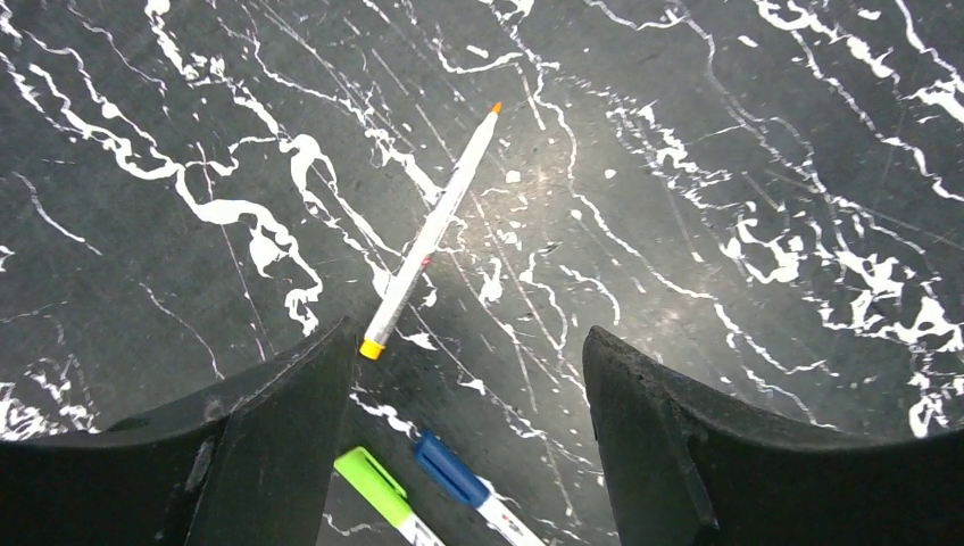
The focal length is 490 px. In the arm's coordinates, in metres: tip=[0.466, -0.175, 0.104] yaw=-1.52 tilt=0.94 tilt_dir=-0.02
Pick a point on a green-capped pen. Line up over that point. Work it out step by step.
Green-capped pen: at (359, 469)
Spot straight below the gripper: (453, 328)
Error right in the picture ≈ -0.042 m
Error up in the picture ≈ -0.063 m
Picture right, in the arm's axes = (cos(yaw), sin(yaw)) = (cos(-1.52), sin(-1.52)) = (0.051, -0.999)
Picture up, in the arm's axes = (-sin(yaw), cos(yaw)) = (0.999, 0.051)
Move = error right · picture right + error up · picture up = -0.042 · (0.051, -0.999) + (-0.063) · (0.999, 0.051) = (-0.065, 0.039) m
Target = tip + move = (0.466, -0.175) + (-0.065, 0.039) = (0.401, -0.136) m
Length of the move = √((-0.065)² + 0.039²) = 0.076 m
Lined up to begin with (within 0.02 m)? 0.076 ≥ 0.02, so no
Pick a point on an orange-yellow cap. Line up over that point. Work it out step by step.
Orange-yellow cap: at (373, 347)
Spot straight below the gripper: (453, 328)
Error right in the picture ≈ -0.037 m
Error up in the picture ≈ -0.008 m
Picture right, in the arm's axes = (cos(yaw), sin(yaw)) = (cos(-1.52), sin(-1.52)) = (0.051, -0.999)
Picture up, in the arm's axes = (-sin(yaw), cos(yaw)) = (0.999, 0.051)
Move = error right · picture right + error up · picture up = -0.037 · (0.051, -0.999) + (-0.008) · (0.999, 0.051) = (-0.010, 0.037) m
Target = tip + move = (0.466, -0.175) + (-0.010, 0.037) = (0.456, -0.138) m
Length of the move = √((-0.010)² + 0.037²) = 0.038 m
Lined up to begin with (within 0.02 m)? 0.038 ≥ 0.02, so no
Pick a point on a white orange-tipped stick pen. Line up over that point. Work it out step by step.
White orange-tipped stick pen: at (399, 289)
Spot straight below the gripper: (453, 328)
Error right in the picture ≈ -0.025 m
Error up in the picture ≈ 0.018 m
Picture right, in the arm's axes = (cos(yaw), sin(yaw)) = (cos(-1.52), sin(-1.52)) = (0.051, -0.999)
Picture up, in the arm's axes = (-sin(yaw), cos(yaw)) = (0.999, 0.051)
Move = error right · picture right + error up · picture up = -0.025 · (0.051, -0.999) + 0.018 · (0.999, 0.051) = (0.017, 0.026) m
Target = tip + move = (0.466, -0.175) + (0.017, 0.026) = (0.483, -0.149) m
Length of the move = √(0.017² + 0.026²) = 0.031 m
Lined up to begin with (within 0.02 m)? 0.031 ≥ 0.02, so no
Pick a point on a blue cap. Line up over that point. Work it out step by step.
Blue cap: at (440, 463)
Spot straight below the gripper: (453, 328)
Error right in the picture ≈ -0.006 m
Error up in the picture ≈ -0.061 m
Picture right, in the arm's axes = (cos(yaw), sin(yaw)) = (cos(-1.52), sin(-1.52)) = (0.051, -0.999)
Picture up, in the arm's axes = (-sin(yaw), cos(yaw)) = (0.999, 0.051)
Move = error right · picture right + error up · picture up = -0.006 · (0.051, -0.999) + (-0.061) · (0.999, 0.051) = (-0.061, 0.003) m
Target = tip + move = (0.466, -0.175) + (-0.061, 0.003) = (0.405, -0.172) m
Length of the move = √((-0.061)² + 0.003²) = 0.061 m
Lined up to begin with (within 0.02 m)? 0.061 ≥ 0.02, so no
